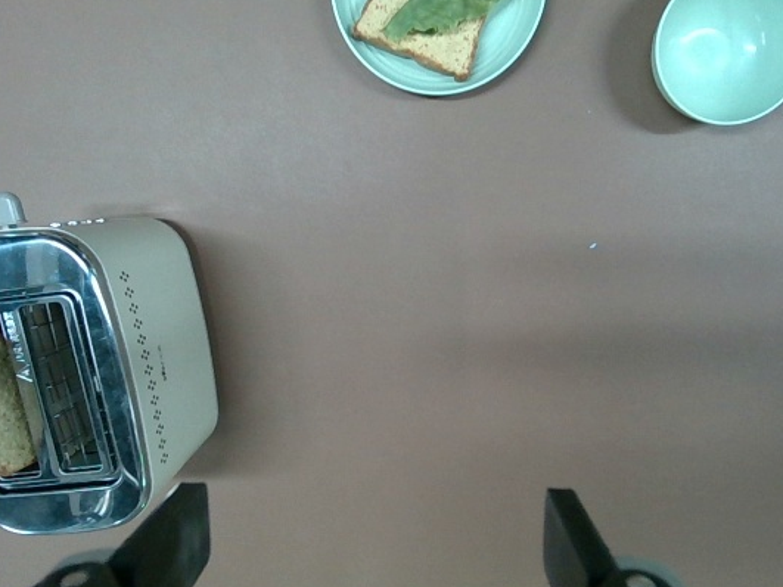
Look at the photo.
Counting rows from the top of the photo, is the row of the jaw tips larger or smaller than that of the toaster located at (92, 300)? The row number is larger for the jaw tips.
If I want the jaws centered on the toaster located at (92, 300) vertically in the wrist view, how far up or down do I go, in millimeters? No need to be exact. Estimate: 41 mm up.
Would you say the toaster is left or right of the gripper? Left, no doubt.
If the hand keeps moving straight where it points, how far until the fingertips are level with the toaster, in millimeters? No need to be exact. Approx. 265 mm.
